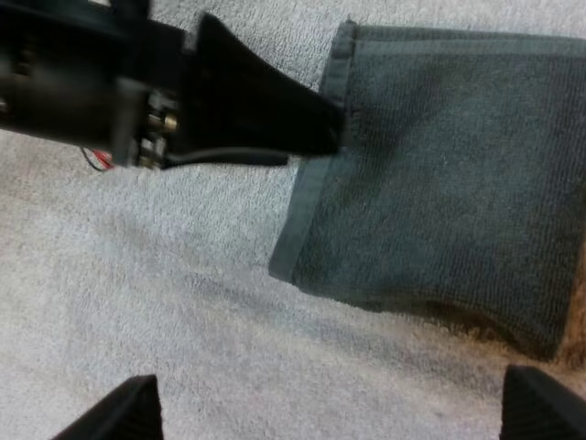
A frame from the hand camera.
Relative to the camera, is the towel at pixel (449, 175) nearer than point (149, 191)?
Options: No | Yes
Yes
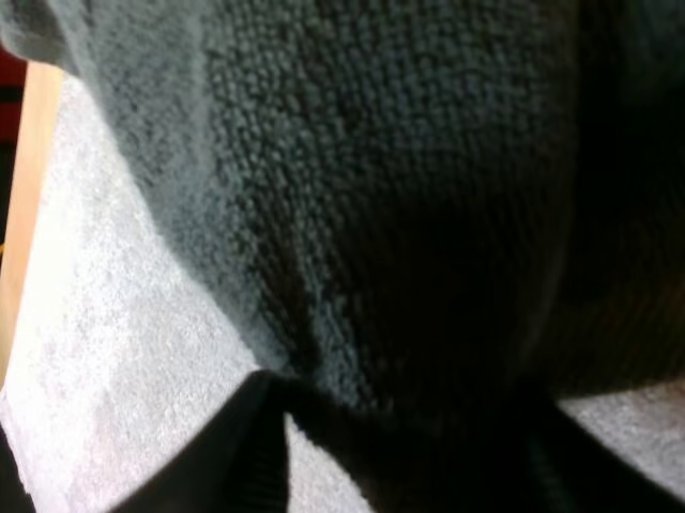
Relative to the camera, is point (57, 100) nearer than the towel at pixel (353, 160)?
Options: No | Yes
No
